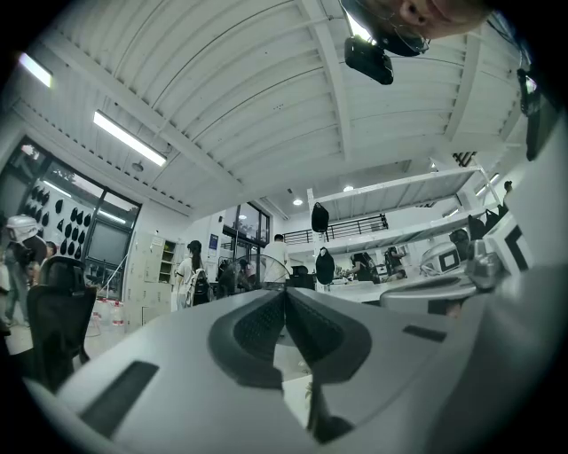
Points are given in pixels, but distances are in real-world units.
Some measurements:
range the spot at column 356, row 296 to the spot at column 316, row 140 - 1.88 meters.
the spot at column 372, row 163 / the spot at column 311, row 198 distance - 1.31 meters.
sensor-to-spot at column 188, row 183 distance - 2.28 meters.
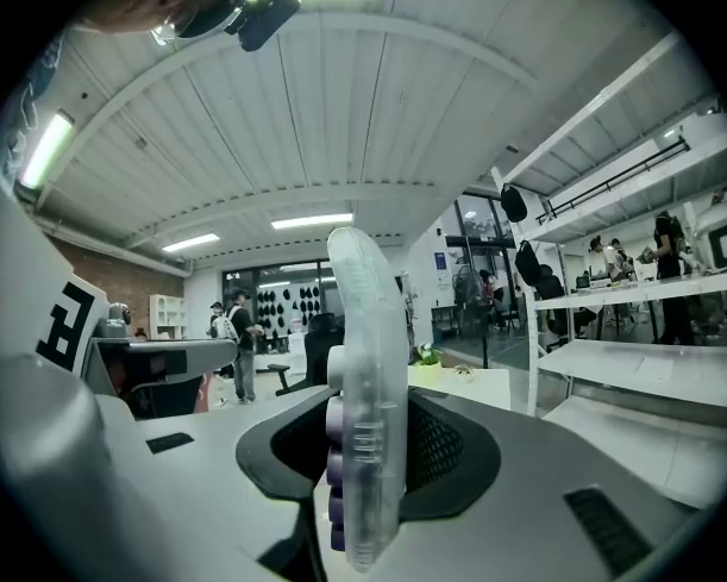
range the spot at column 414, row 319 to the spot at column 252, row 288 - 3.90 meters.
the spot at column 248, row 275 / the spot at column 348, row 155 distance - 3.74 meters.
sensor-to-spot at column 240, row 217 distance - 2.58 meters.
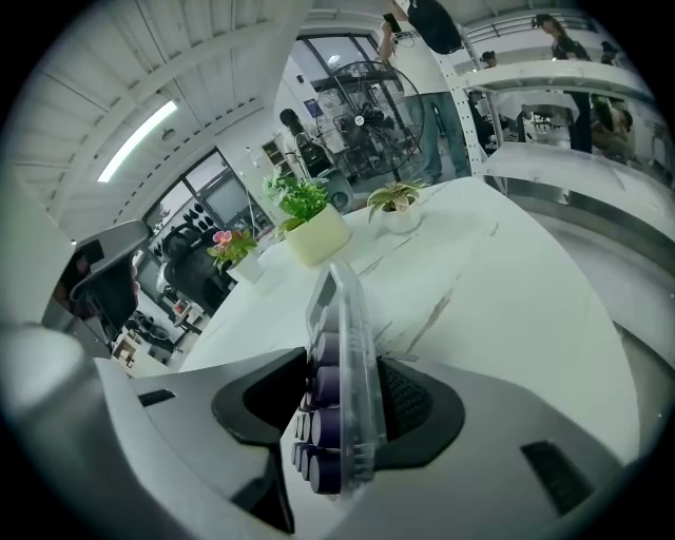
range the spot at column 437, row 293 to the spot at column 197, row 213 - 4.01 meters.
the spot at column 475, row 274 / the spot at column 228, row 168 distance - 3.96 meters.
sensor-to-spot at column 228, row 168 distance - 2.49 meters.
